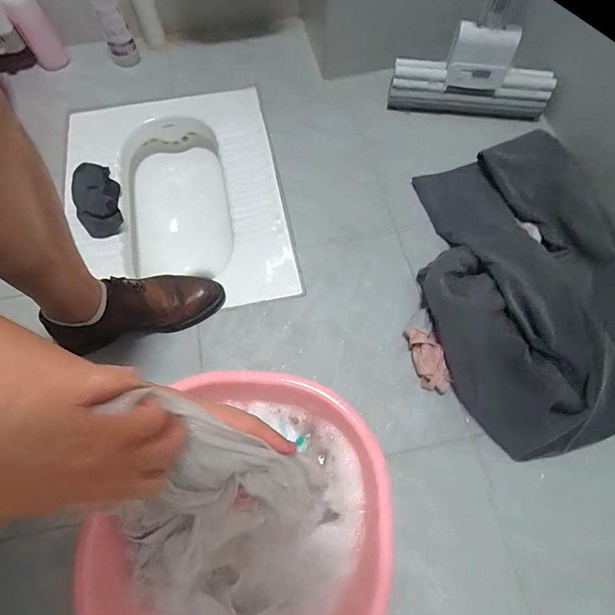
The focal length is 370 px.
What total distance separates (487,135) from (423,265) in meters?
0.360

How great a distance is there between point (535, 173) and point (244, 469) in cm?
73.5

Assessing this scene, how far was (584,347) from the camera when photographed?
0.534m

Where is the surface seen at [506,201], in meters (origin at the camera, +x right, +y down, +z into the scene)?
(0.373, -0.196, 0.699)

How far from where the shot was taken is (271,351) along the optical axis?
0.630 m

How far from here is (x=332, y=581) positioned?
0.418 m

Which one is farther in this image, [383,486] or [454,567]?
[454,567]

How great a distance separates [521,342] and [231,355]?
46.3 centimetres

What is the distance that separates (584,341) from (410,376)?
9.96 inches

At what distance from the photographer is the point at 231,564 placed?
43.7 centimetres

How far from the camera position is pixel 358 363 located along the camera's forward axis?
619mm

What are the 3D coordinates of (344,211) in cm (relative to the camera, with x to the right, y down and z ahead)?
(7.6, -19.8, 77.3)

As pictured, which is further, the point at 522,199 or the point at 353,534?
the point at 522,199

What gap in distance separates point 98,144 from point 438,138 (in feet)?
2.660

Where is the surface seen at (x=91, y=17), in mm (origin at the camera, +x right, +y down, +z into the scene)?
(-477, -638, 846)

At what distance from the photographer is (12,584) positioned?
473 mm

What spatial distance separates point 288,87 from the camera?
3.246ft

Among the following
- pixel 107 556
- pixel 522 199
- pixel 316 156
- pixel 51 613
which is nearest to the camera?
pixel 107 556

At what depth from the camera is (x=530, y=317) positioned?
561mm

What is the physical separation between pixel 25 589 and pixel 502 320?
781 millimetres

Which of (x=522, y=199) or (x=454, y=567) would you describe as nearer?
(x=454, y=567)

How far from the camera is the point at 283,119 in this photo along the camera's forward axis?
3.009ft

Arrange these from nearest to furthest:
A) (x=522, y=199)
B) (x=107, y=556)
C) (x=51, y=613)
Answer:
1. (x=107, y=556)
2. (x=51, y=613)
3. (x=522, y=199)
